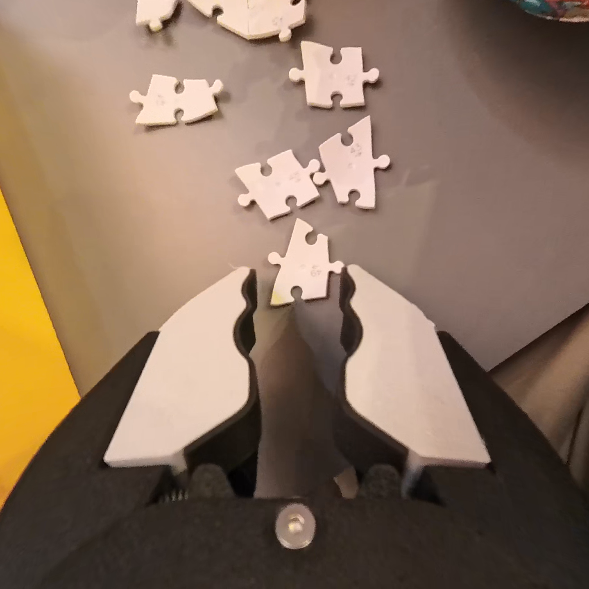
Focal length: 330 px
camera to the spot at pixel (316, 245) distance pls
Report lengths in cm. The spot at pixel (316, 245) is at a depth of 15.0cm.
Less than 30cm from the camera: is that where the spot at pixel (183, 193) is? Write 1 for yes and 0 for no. 1
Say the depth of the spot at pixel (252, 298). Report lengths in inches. The spot at pixel (252, 298) appears at a camera distance of 4.7in.
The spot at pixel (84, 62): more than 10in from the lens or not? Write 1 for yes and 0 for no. 0
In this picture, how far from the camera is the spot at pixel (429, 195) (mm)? From where the picture was taken, the spot at pixel (429, 195) is about 146mm away.
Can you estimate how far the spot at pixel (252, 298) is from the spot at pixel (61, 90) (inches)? Between the spot at pixel (61, 90) and the spot at pixel (252, 298), the distance is 6.1in.
